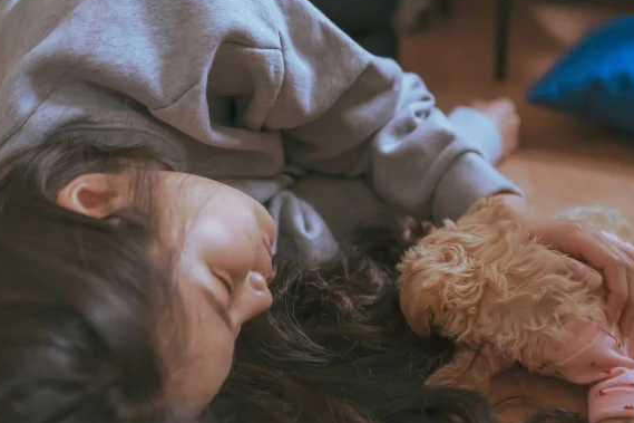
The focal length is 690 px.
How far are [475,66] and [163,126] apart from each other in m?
0.82

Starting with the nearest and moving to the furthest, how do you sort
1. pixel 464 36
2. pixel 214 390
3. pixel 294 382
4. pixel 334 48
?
pixel 214 390 < pixel 294 382 < pixel 334 48 < pixel 464 36

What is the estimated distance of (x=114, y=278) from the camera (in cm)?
45

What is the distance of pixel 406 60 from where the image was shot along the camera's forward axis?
135 centimetres

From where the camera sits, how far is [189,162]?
0.67 meters

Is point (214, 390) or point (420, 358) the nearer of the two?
point (214, 390)

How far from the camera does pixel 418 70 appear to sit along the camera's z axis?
1.29 meters

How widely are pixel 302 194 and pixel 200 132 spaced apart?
6.9 inches

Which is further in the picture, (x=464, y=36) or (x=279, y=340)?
(x=464, y=36)

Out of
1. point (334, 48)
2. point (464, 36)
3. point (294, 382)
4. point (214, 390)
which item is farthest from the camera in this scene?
point (464, 36)

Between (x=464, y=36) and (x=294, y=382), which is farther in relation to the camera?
(x=464, y=36)

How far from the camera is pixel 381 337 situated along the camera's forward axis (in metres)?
0.64

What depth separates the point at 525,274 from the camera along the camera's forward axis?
57 centimetres

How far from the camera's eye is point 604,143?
101 centimetres

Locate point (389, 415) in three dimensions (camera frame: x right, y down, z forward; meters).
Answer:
(0.06, 0.17, 0.59)

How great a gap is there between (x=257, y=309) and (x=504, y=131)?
58 cm

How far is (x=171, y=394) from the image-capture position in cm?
46

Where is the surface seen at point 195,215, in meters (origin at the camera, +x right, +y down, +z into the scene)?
(-0.09, 0.00, 0.51)

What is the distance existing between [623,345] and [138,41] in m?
0.51

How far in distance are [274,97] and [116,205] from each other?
0.69 ft

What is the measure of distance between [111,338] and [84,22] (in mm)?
319

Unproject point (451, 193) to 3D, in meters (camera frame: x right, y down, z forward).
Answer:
(0.14, -0.02, 0.73)

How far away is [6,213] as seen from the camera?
0.52 metres
